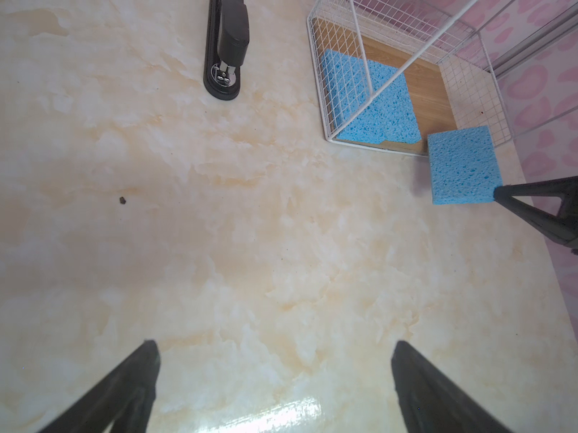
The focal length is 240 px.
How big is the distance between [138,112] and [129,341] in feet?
0.640

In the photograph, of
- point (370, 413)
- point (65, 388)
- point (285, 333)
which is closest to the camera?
point (65, 388)

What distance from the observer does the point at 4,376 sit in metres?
0.149

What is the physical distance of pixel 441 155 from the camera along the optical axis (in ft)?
1.225

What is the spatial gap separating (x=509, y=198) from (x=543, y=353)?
1.008 ft

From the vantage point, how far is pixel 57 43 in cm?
21.2

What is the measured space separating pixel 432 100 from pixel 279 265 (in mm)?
414

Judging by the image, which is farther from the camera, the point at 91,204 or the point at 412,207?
the point at 412,207

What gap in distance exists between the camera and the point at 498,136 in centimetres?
56.8

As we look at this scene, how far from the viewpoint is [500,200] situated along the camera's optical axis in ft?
1.049

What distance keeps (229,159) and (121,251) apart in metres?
0.132

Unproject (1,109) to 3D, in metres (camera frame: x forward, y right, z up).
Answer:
(0.181, -0.234, 0.082)

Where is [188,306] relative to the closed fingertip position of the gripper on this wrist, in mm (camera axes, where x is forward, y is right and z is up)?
(115, -83, -24)

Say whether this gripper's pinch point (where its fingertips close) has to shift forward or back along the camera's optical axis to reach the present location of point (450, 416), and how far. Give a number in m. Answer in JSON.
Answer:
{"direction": "back", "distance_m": 0.028}

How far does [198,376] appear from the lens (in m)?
0.200

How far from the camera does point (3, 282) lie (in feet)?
0.522

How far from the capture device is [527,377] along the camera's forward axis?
39.9 centimetres

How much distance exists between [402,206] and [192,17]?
0.362m

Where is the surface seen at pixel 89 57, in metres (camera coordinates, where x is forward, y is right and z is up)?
(0.221, -0.193, 0.143)

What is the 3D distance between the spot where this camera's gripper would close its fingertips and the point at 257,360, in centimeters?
15.2

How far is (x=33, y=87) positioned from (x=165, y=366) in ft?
0.817

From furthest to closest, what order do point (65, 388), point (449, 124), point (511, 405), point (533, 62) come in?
point (533, 62) → point (449, 124) → point (511, 405) → point (65, 388)

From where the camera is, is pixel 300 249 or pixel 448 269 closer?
pixel 300 249

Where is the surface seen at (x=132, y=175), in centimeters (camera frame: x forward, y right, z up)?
(21.4, -14.4, 3.5)

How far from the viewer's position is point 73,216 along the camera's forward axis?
18.7 centimetres

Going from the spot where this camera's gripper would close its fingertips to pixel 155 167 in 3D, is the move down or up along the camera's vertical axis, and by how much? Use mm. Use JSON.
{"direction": "up", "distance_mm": 94}
